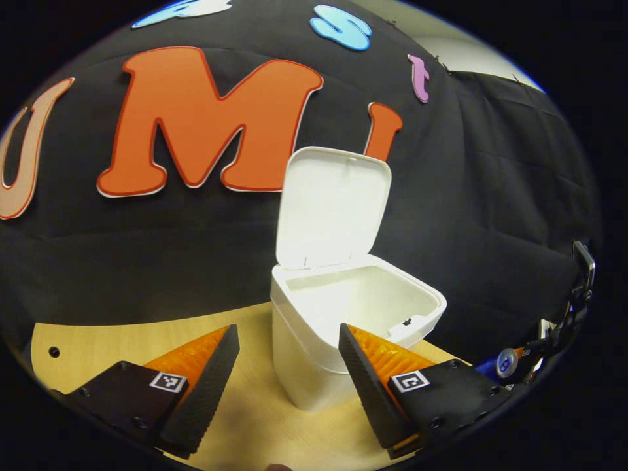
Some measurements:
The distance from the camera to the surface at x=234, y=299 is 451 mm.
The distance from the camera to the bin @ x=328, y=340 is 169 mm.
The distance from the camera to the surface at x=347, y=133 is 432 mm.
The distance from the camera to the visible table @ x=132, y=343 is 280 mm.
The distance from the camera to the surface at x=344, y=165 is 291 mm.
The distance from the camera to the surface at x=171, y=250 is 299 mm.
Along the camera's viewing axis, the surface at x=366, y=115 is 436 mm out.
